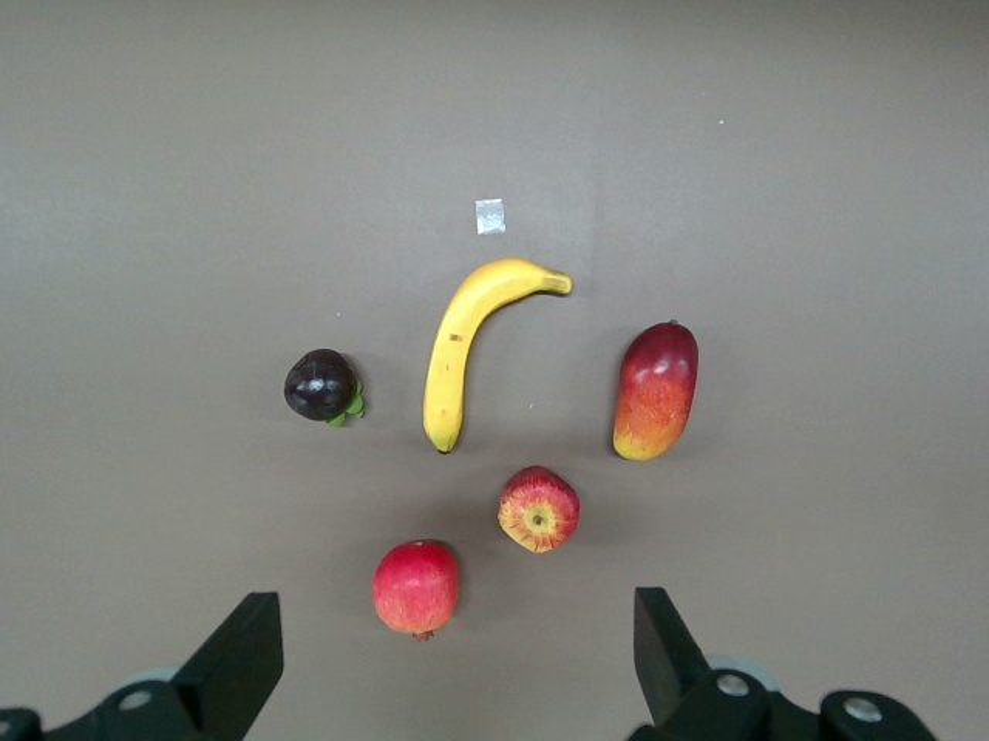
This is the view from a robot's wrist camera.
three-part gripper move to the banana at (502, 281):
1 cm to the right, 11 cm up, 35 cm forward
gripper lateral delta to the apple at (541, 505):
4 cm to the right
left/right shift for the pomegranate at (418, 579):
6 cm to the left
